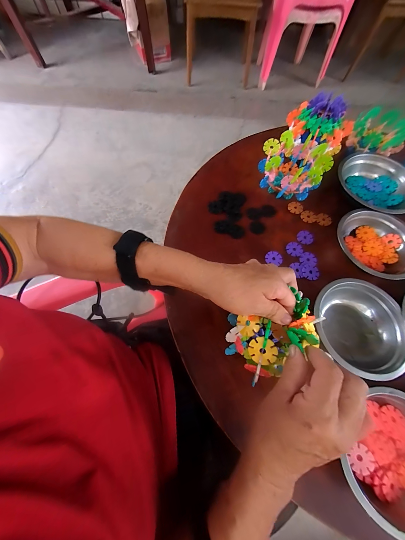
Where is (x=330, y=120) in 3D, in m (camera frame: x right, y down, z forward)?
(0.248, -0.288, 0.392)

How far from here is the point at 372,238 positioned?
396mm

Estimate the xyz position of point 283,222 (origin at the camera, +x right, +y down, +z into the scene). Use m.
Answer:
(0.171, -0.100, 0.428)

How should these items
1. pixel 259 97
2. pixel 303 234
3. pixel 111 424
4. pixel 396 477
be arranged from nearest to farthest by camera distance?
pixel 111 424 → pixel 396 477 → pixel 303 234 → pixel 259 97

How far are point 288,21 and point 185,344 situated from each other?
1.70m

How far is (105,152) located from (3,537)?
154.6cm

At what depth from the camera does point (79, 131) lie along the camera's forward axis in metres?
1.31

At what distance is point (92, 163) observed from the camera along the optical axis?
129.1 cm

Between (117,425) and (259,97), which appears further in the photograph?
(259,97)

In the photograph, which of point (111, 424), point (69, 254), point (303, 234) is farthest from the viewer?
point (303, 234)

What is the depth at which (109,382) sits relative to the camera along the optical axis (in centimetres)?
20.2

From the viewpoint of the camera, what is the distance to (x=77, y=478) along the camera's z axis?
0.14 metres

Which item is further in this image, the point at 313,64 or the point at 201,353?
the point at 313,64

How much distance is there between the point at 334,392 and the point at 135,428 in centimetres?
19.0

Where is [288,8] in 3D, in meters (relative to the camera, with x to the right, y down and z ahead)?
(0.447, -1.365, 1.059)

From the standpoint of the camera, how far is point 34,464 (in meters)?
0.13

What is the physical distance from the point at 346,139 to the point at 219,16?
1424mm

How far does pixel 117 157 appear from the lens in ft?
4.22

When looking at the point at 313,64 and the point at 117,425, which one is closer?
the point at 117,425

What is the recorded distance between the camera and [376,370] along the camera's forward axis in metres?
0.29

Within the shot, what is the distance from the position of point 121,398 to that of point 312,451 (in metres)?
0.18

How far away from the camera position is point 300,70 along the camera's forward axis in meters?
1.48

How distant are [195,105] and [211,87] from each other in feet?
0.52
